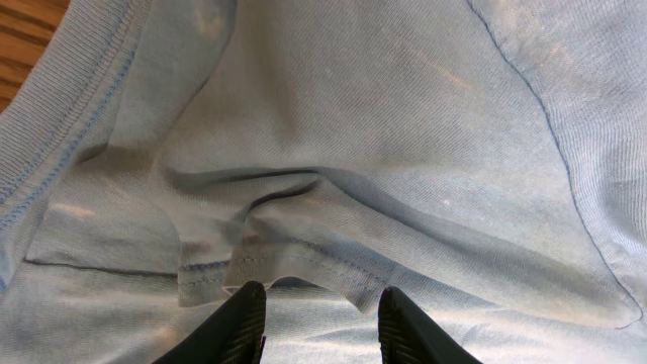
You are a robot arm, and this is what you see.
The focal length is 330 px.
- the cloth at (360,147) vertical misalignment, end effector frame (cm; positive means down): -3.6
- hand lateral shift for the cloth (cm; positive means right): 1.2
- range to the cloth (cm): 10.5
